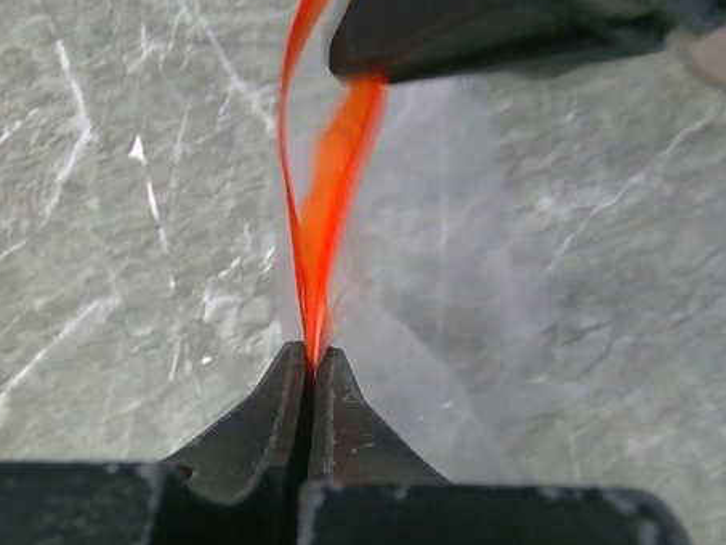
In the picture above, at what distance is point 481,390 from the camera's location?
0.369 metres

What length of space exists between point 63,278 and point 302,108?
0.199 meters

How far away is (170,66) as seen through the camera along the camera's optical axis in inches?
18.18

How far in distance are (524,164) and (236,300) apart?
218mm

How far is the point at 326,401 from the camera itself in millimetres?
105

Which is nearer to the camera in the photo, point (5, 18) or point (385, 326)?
point (385, 326)

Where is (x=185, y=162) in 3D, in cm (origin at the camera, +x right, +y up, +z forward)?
(-12.1, 7.5, 42.6)

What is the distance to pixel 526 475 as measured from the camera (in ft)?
1.144

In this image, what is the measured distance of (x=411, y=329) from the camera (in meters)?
0.382

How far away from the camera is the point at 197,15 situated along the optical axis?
485mm

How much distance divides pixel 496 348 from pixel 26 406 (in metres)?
0.276

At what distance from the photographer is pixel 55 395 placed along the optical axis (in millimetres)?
354

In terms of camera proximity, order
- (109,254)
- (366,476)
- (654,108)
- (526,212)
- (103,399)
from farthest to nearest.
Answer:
(654,108) > (526,212) > (109,254) > (103,399) > (366,476)

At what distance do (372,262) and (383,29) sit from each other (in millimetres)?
241

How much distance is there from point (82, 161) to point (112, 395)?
168 mm

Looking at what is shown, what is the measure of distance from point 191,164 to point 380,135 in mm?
132

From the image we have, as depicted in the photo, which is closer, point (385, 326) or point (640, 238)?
point (385, 326)

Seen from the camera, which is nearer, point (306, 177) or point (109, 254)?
point (109, 254)

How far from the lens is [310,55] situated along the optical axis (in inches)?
18.58

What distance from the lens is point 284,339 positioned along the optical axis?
0.376 metres

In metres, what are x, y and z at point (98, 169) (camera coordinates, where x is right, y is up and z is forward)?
(-0.180, 0.070, 0.421)

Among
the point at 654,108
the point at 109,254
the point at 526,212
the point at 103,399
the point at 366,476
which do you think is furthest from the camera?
the point at 654,108

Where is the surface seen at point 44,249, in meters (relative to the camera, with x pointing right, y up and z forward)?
(-0.204, 0.015, 0.393)
